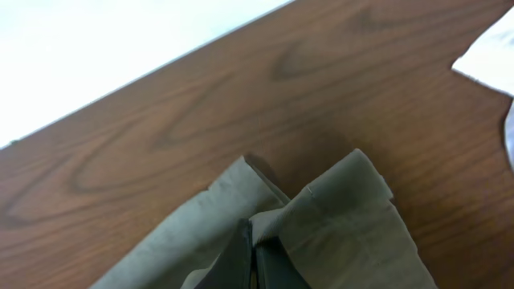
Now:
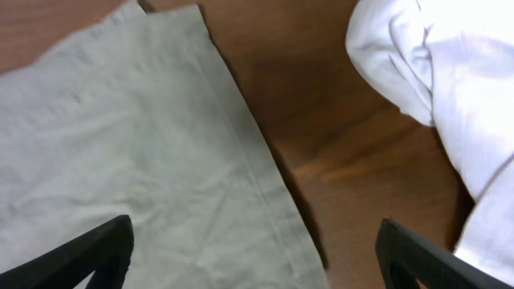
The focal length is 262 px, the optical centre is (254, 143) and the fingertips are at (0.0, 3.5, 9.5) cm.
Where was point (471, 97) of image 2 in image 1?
out of view
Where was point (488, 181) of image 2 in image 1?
out of view
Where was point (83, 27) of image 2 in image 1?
[190, 198]
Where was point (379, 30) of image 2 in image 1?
out of view
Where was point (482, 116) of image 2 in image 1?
out of view
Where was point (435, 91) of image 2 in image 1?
out of view
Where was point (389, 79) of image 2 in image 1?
out of view
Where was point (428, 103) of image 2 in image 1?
out of view
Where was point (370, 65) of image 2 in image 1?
out of view
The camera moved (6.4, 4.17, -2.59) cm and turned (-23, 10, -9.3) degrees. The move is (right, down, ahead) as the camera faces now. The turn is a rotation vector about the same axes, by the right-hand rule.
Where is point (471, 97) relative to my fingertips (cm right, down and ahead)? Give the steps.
In image 1: out of view, so can't triangulate
Depth by eye ≈ 17.0 cm
Right of the camera ≈ 14.3 cm
Down from the camera ≈ -3.0 cm
From the fingertips = (right, down, depth) − fingertips = (14.3, -3.0, 17.0) − (0.0, 3.5, 9.5) = (14.3, -6.5, 7.5) cm
If I closed now, would that point be between the fingertips? no
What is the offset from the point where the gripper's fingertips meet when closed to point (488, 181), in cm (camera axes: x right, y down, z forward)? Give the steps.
In image 1: out of view, so can't triangulate
Depth by eye ≈ 16.7 cm
Right of the camera ≈ 15.2 cm
Down from the camera ≈ 2.5 cm
From the fingertips = (right, down, depth) − fingertips = (15.2, 2.5, 16.7) − (0.0, 3.5, 9.5) = (15.2, -1.0, 7.2) cm
If I closed now, would that point be between the fingertips? no
